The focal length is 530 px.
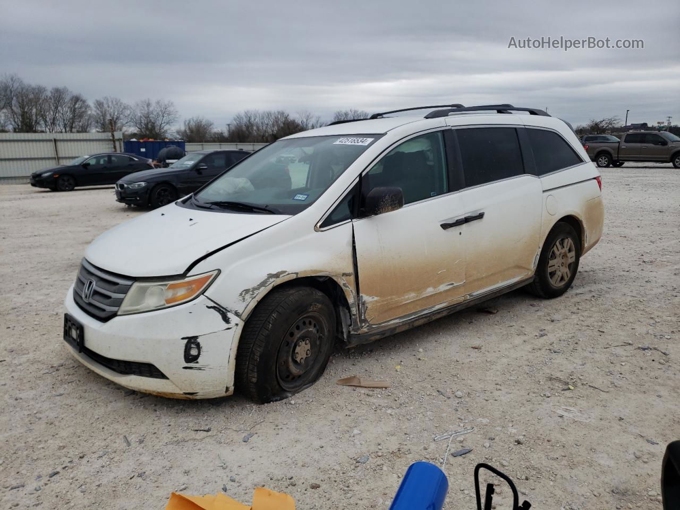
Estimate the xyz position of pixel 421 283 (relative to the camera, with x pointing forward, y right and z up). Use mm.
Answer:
(3902, 591, -207)

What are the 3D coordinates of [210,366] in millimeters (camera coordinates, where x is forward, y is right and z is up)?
(3076, -747, -643)

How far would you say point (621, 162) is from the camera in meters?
26.6

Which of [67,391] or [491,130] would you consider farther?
[491,130]

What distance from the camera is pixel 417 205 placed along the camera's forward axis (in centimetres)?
388

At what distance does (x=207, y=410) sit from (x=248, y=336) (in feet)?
1.92

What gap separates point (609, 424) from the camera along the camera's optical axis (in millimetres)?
3096

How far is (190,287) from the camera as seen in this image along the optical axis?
304 cm

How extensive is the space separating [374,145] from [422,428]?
1942 millimetres

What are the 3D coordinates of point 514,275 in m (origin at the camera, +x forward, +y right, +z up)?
(4.71, 1.54, -0.18)

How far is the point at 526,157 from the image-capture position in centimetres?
481

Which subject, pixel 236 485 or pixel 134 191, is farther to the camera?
pixel 134 191

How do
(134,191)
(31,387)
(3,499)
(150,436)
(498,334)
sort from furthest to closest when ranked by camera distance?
(134,191), (498,334), (31,387), (150,436), (3,499)

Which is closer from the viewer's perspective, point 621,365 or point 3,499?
point 3,499

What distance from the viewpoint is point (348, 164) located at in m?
3.75

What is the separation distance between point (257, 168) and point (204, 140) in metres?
57.7

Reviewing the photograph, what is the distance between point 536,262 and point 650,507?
108 inches

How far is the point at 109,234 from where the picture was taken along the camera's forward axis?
397cm

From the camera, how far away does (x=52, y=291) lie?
230 inches

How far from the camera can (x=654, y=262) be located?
6.74 meters

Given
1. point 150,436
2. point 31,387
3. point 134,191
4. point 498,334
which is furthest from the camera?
point 134,191

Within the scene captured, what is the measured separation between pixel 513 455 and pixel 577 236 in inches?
124

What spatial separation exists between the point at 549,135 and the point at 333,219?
9.15 ft
